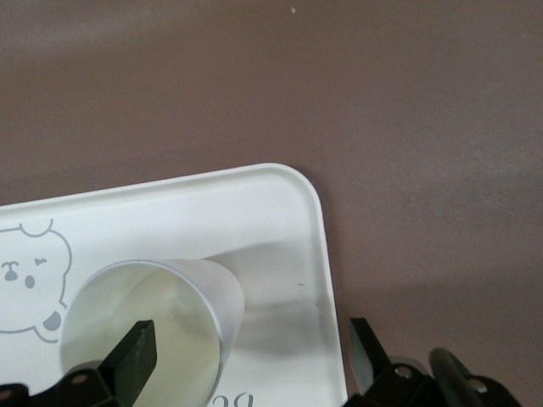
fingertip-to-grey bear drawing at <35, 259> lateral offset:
Left: 0.166m.
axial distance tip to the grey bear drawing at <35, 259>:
0.082m.
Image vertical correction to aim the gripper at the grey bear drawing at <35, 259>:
Up.
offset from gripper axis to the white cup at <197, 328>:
Left: 0.040m, down: 0.030m.
